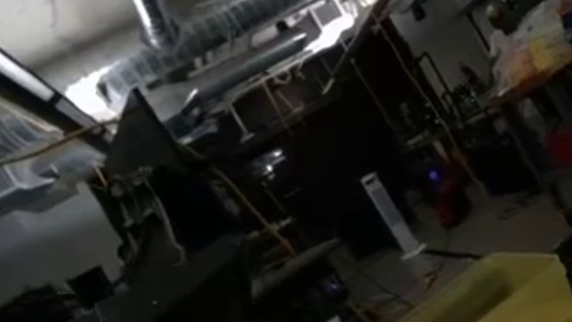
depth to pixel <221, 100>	5.32 m
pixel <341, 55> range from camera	5.16 m
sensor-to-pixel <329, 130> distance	5.10 m
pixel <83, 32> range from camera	4.21 m
